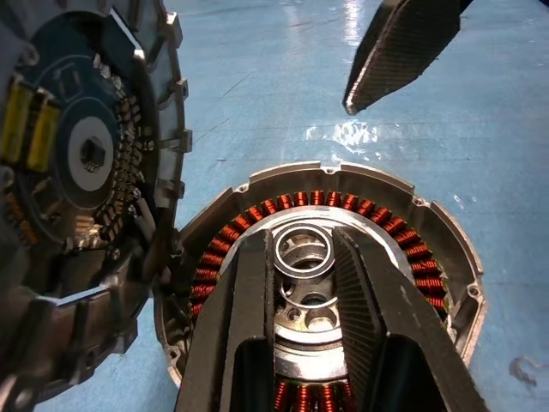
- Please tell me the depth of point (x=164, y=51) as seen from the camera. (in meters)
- Roughly 0.090 m.
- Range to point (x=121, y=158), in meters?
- Roughly 0.083 m.
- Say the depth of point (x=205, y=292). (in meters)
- Roughly 0.107 m.
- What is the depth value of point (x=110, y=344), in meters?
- Roughly 0.077 m.
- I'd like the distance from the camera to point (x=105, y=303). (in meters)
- Roughly 0.075 m.
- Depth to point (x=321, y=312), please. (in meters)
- Roughly 0.094 m.
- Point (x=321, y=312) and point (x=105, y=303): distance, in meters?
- Roughly 0.055 m.
